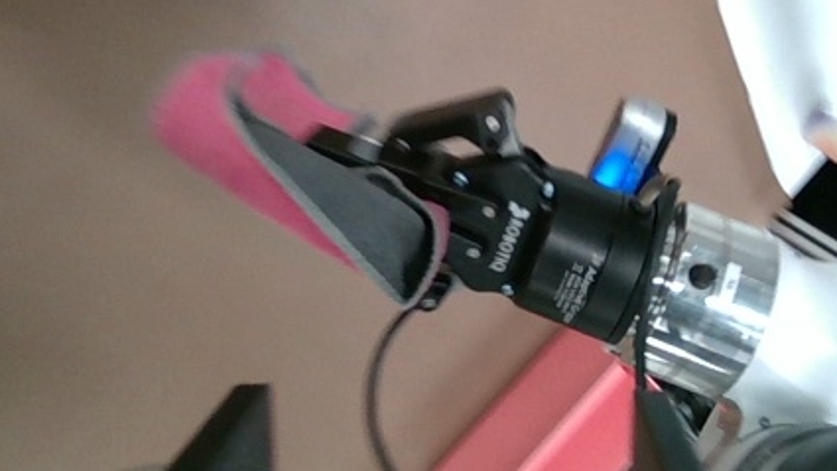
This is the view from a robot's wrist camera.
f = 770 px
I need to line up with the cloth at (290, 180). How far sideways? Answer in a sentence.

Lining my fingers up with the cloth at (290, 180) takes a sideways move of 7.5 centimetres to the left.

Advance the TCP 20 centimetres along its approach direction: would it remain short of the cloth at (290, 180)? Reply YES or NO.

NO

